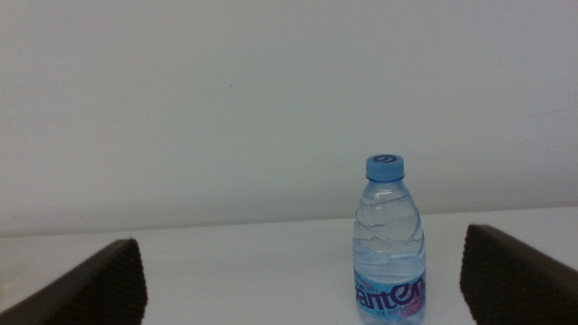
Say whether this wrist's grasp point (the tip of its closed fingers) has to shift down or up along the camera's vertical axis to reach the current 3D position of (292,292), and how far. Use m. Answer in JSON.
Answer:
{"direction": "down", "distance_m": 0.110}

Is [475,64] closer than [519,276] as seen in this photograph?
No

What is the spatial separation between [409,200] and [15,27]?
1.930ft

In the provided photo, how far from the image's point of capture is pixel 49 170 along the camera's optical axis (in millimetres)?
657

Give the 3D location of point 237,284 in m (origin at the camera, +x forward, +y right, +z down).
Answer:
(0.475, -0.052, 0.140)

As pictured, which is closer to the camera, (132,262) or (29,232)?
(132,262)

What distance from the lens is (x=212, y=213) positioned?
0.67 meters

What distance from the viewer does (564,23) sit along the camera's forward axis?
546mm

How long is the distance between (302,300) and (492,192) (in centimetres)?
37.4

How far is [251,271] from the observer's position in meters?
0.50

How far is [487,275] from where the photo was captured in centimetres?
10.5

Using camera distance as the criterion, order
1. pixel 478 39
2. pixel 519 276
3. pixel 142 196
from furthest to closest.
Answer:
pixel 142 196 → pixel 478 39 → pixel 519 276

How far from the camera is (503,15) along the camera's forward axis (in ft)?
1.79

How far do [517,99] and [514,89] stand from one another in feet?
0.05

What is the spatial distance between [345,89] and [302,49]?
8.4 cm

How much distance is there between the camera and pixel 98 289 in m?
0.10

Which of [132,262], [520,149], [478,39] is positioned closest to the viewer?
[132,262]

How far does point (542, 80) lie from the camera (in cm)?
57.3

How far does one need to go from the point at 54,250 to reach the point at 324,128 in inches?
16.92

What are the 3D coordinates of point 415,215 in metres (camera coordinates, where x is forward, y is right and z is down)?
(0.349, 0.114, 0.044)

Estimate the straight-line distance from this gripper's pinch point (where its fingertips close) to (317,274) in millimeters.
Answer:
375

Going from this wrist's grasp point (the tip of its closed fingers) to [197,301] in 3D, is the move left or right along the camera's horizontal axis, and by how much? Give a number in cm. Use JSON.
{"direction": "left", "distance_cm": 10.2}

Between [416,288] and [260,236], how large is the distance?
0.873 feet

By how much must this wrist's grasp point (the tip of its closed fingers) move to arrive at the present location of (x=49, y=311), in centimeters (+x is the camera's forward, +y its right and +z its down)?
(-3.6, -5.5, -0.2)

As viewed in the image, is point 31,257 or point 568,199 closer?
point 31,257

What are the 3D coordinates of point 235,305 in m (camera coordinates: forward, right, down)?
(0.439, -0.051, 0.152)

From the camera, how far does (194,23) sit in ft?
1.87
